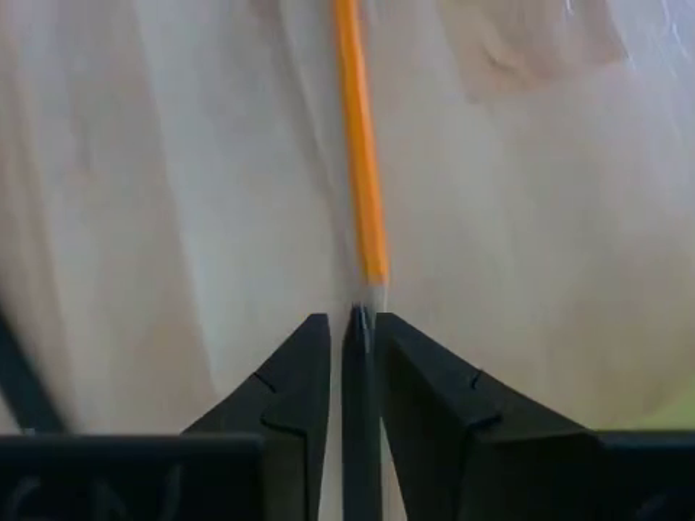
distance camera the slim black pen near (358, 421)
13 centimeters
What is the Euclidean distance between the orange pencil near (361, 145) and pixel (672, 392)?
10 centimeters
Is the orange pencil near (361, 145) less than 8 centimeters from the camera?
no
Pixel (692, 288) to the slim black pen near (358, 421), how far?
9 centimeters
